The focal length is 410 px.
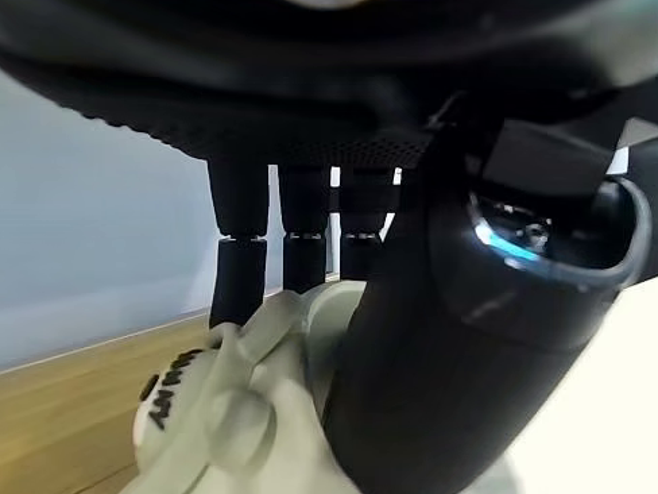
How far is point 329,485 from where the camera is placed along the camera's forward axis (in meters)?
0.074

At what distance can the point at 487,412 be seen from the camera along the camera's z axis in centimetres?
6.0

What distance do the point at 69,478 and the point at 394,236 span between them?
23.5cm

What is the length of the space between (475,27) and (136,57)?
0.039 metres

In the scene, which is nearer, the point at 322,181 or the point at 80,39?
the point at 80,39

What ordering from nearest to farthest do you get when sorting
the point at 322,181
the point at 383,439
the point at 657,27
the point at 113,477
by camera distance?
1. the point at 657,27
2. the point at 383,439
3. the point at 322,181
4. the point at 113,477

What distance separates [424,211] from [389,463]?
45 millimetres

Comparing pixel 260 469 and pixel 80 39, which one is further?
pixel 260 469

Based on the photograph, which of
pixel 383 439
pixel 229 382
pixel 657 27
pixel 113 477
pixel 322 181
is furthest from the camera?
pixel 113 477

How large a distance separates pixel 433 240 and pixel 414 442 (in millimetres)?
35

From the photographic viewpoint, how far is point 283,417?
0.081 metres

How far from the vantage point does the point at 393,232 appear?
0.209ft

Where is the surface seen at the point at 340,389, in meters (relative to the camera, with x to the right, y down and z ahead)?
(0.002, 0.027, 0.076)

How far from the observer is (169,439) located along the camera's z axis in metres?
0.093

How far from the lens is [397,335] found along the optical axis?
61 millimetres

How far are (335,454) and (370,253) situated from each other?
0.266 feet

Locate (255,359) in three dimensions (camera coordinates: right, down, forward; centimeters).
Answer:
(-1.7, 2.6, 9.4)

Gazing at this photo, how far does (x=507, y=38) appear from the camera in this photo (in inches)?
1.73

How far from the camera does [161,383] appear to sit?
0.111 m

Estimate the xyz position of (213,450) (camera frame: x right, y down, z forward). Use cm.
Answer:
(-2.2, 3.9, 8.0)

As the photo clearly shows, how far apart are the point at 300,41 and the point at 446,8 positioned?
0.054ft

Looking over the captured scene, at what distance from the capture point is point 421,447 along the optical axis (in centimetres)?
6.6
